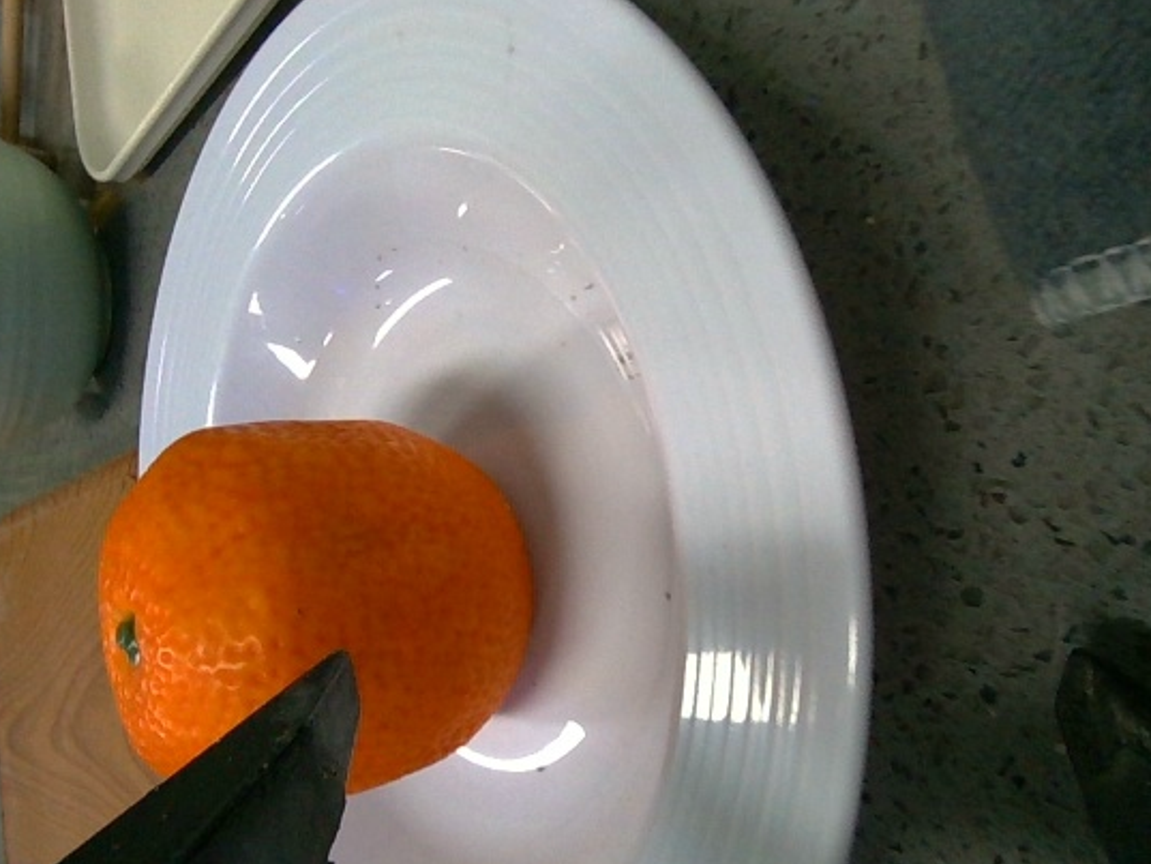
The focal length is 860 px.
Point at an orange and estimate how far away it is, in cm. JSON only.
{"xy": [320, 599], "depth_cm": 12.6}
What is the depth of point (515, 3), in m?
0.123
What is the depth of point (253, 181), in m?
0.192
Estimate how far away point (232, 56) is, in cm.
25.8
